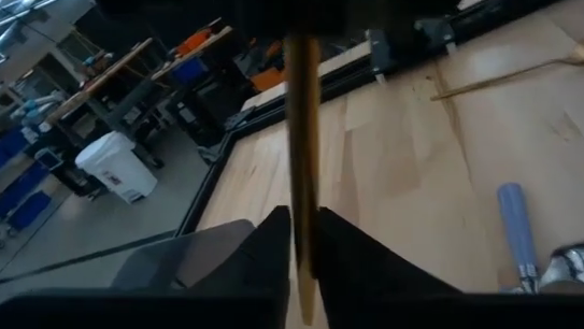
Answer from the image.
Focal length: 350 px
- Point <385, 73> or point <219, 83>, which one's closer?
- Point <385, 73>
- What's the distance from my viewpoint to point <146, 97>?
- 3.85 metres
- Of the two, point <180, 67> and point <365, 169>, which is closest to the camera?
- Point <365, 169>
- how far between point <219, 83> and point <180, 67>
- 0.53 metres
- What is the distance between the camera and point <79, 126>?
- 3.55 metres
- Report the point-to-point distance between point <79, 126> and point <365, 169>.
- 3.92 metres
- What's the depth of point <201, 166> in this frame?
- 2.97 metres
